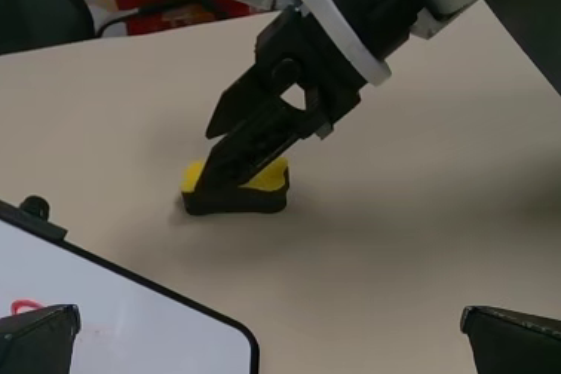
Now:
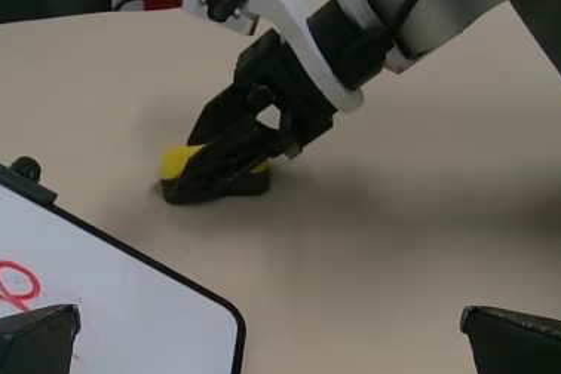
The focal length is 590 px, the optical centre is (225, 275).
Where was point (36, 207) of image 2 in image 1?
[47, 244]
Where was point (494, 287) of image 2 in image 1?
[502, 288]
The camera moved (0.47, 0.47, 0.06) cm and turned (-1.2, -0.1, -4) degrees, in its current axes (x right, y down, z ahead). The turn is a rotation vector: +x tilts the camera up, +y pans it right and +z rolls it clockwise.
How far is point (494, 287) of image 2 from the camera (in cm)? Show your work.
Same point in image 1: (502, 288)
Lens distortion: small
Without the rotation = (502, 288) rotated by (1.2, 0.1, 4) degrees = (502, 295)
Shift in x = 502 - 494 = 8 px, too small to triangulate
Depth by eye ≈ 31.3 cm
